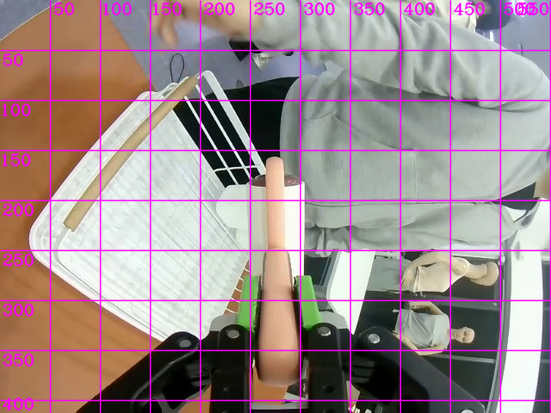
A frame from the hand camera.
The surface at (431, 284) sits one hundred eighty-two centimetres from the camera.
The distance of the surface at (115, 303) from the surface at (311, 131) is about forty-six centimetres.
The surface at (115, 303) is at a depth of forty-three centimetres.
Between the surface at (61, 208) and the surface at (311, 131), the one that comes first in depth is the surface at (61, 208).
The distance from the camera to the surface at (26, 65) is twenty-seven centimetres.
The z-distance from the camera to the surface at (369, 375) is ten centimetres.
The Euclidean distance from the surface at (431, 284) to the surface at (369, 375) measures two hundred three centimetres.
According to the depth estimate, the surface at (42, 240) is thirty-two centimetres from the camera.
